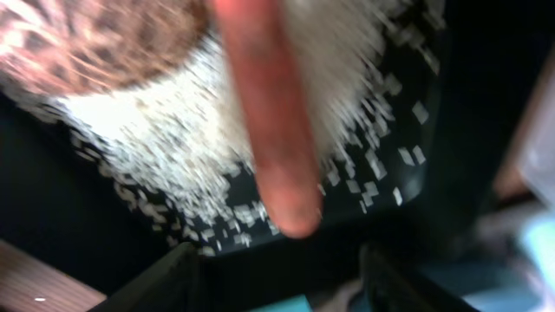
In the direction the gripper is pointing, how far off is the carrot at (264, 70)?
0.7 in

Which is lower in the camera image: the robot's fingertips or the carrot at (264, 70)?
the robot's fingertips

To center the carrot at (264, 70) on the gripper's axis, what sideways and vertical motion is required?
0.1 in to the left / 2.3 in up

